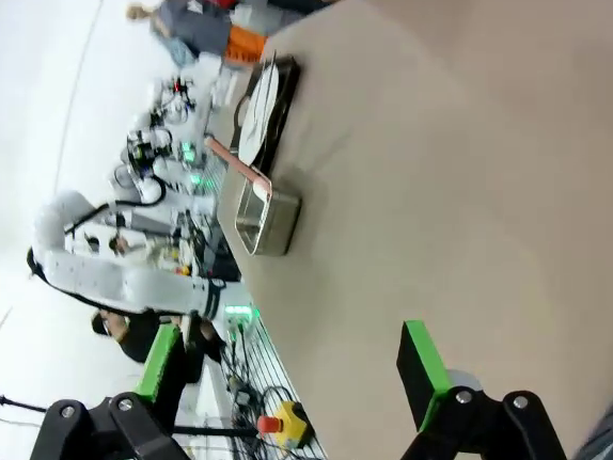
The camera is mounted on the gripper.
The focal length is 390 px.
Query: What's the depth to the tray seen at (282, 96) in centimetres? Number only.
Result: 78
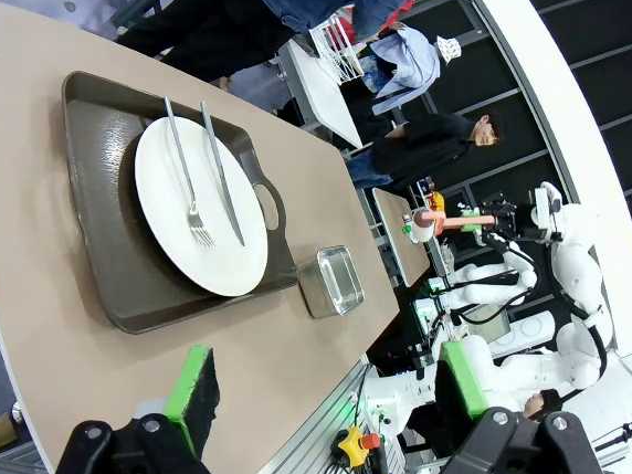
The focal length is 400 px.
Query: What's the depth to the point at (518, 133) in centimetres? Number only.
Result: 454
